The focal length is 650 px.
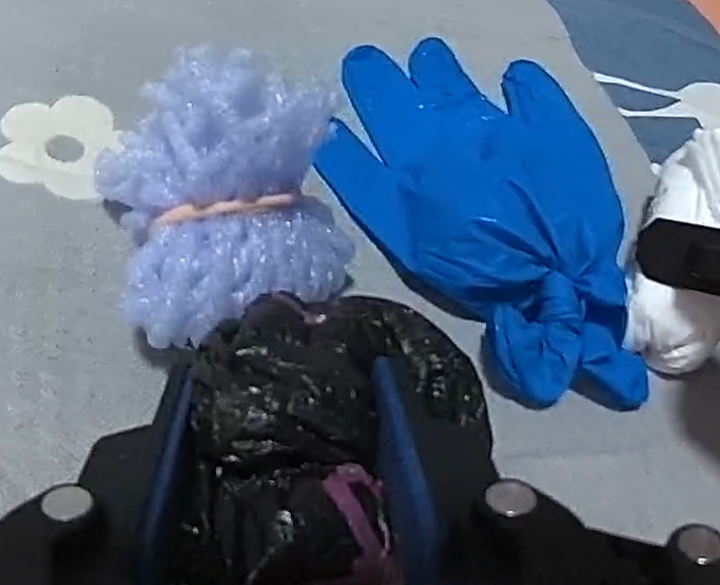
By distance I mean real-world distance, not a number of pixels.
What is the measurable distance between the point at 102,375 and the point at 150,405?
14 mm

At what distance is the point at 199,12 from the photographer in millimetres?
240

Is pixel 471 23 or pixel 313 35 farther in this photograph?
pixel 471 23

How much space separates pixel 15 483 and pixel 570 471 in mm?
135

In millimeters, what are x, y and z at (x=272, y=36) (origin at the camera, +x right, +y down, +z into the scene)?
(-33, -101, 241)

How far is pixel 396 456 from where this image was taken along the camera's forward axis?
94 mm

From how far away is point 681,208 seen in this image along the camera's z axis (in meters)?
0.188

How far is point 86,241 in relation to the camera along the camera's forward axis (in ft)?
0.541

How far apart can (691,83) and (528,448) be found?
0.227 m

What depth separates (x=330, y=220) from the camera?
0.528ft

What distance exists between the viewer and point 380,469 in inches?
4.14

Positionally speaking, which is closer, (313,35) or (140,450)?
(140,450)

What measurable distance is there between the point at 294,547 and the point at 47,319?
0.093 meters

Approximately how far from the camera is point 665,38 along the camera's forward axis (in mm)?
312

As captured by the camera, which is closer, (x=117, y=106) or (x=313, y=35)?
(x=117, y=106)

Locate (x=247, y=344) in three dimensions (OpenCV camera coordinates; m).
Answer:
(-0.020, 0.009, 0.114)

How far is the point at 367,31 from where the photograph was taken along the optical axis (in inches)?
10.15
